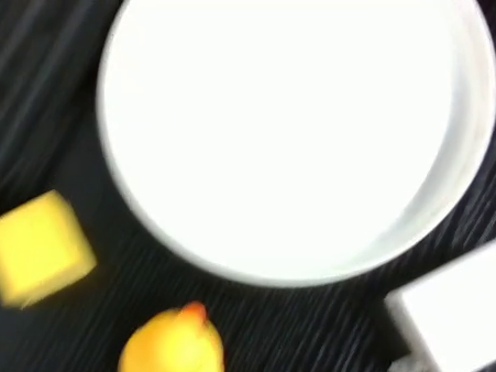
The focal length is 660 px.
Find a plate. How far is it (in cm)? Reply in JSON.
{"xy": [290, 139], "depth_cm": 35.1}
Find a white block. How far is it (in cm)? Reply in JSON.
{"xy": [471, 312], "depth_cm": 30.3}
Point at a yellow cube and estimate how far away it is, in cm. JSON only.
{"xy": [33, 249], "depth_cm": 31.9}
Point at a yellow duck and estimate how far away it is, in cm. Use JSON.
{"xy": [171, 367], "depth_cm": 30.0}
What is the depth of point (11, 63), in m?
0.356
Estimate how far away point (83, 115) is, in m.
0.363
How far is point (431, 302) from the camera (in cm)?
30.5
